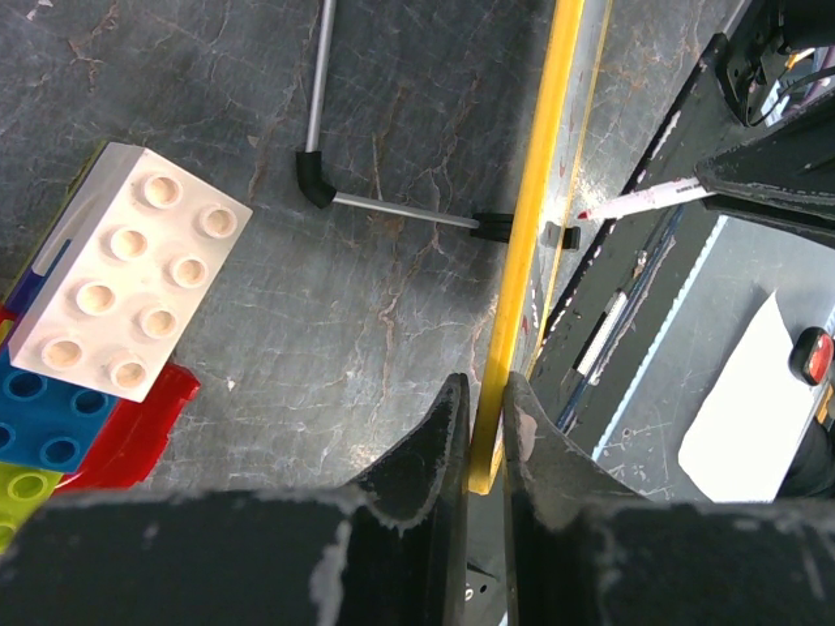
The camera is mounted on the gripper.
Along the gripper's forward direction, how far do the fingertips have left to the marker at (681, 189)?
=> roughly 0.111 m
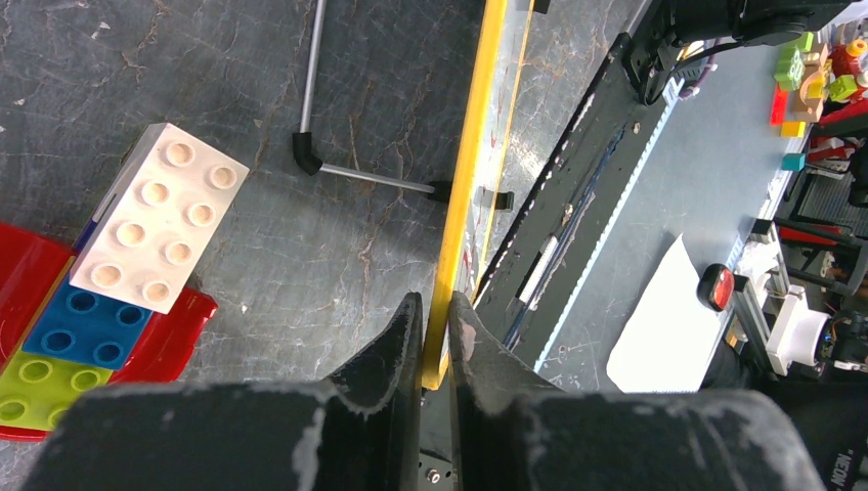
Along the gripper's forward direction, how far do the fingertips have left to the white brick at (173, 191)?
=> roughly 0.036 m
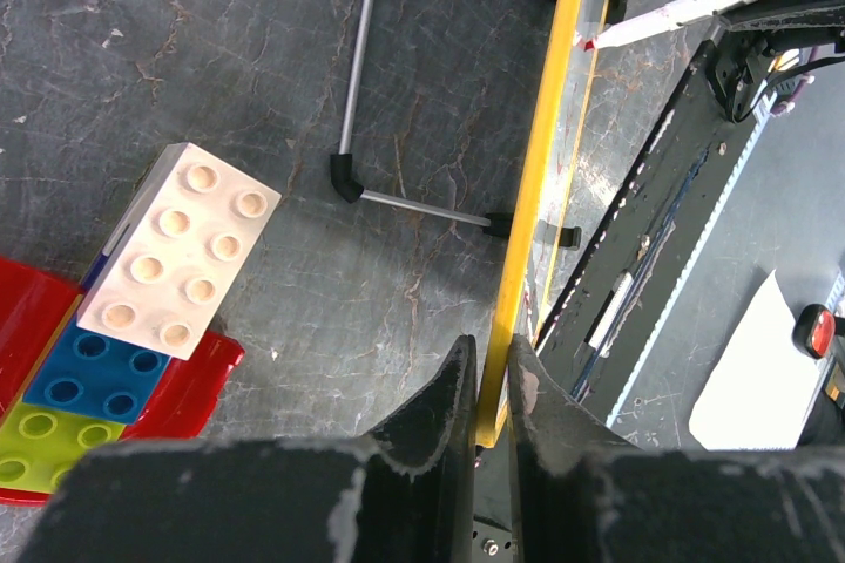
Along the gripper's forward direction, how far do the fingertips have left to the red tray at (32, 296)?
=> roughly 0.031 m
